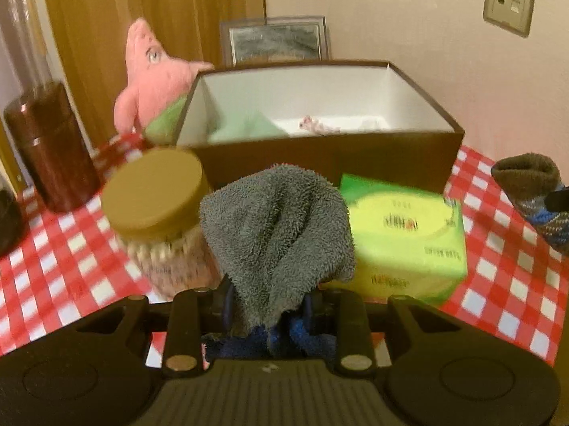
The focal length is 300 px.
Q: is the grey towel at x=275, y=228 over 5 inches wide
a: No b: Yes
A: a
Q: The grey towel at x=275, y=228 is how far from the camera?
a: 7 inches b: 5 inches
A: b
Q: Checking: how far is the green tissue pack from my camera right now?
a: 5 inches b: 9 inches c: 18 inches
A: b
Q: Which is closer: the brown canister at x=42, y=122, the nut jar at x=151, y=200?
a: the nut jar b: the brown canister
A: a
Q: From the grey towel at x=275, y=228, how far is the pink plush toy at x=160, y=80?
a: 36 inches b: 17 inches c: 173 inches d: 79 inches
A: b
